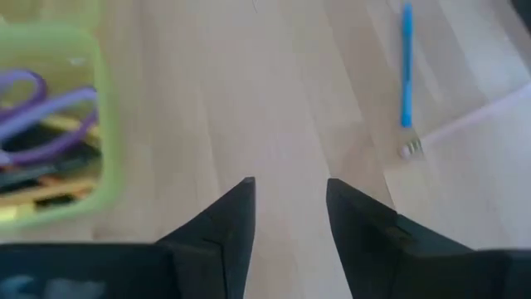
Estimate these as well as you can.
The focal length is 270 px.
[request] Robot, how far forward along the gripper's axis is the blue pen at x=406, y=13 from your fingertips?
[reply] The blue pen at x=406, y=13: 24.8 cm.
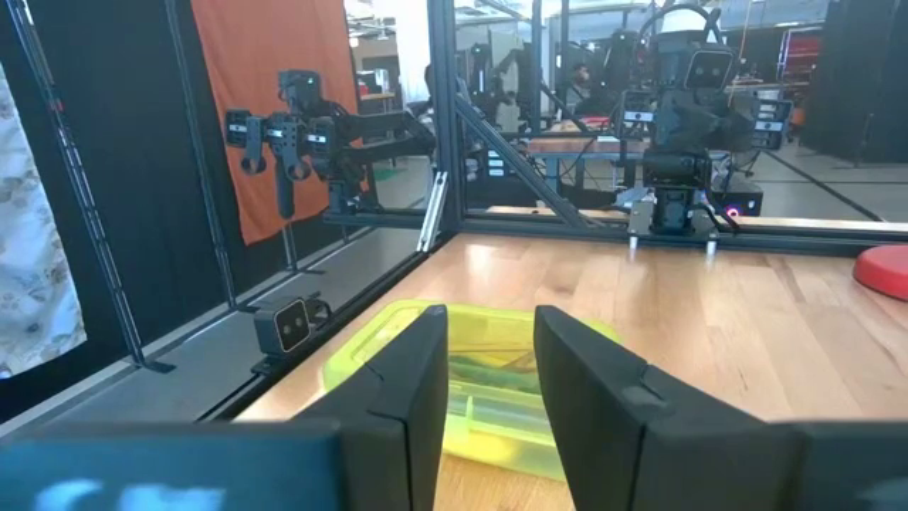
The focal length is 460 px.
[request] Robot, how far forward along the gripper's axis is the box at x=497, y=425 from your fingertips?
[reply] The box at x=497, y=425: 14.4 cm.
